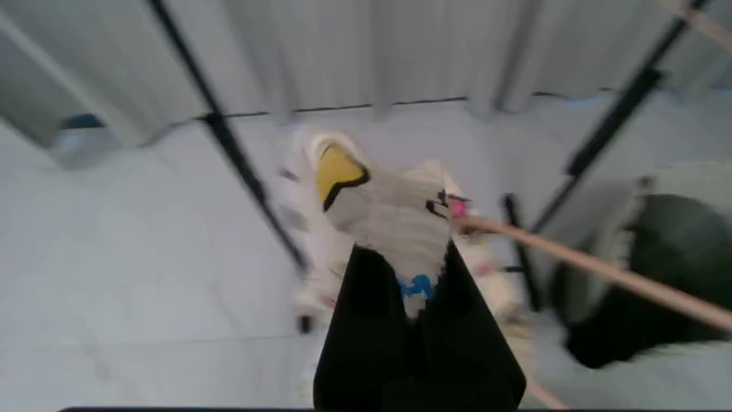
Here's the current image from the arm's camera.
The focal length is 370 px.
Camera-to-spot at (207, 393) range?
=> I'd say 1.1 m.
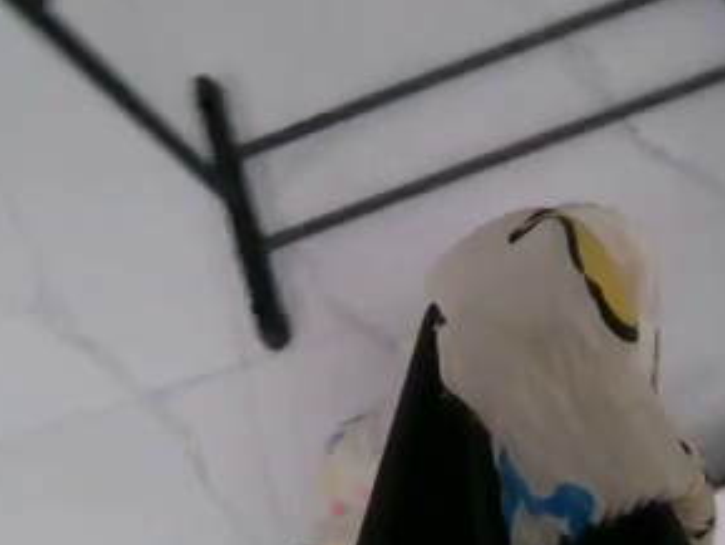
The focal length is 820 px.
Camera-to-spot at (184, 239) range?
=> I'd say 1.1 m.
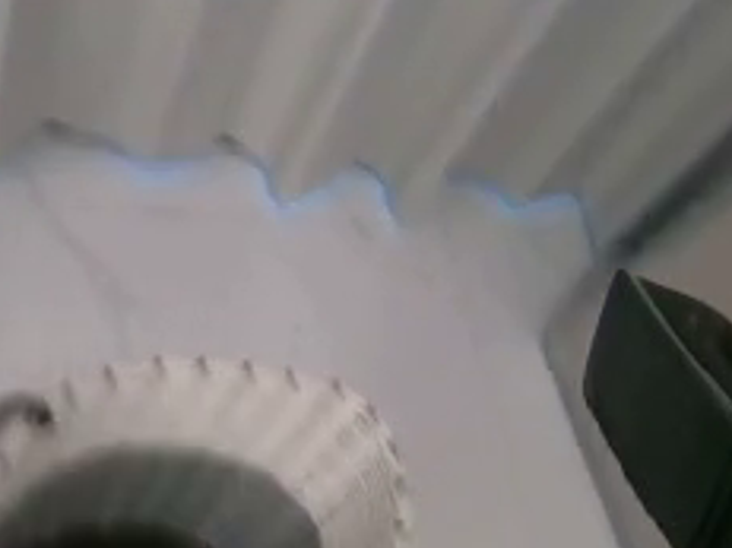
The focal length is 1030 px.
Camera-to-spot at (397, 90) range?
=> I'd say 1.5 m.
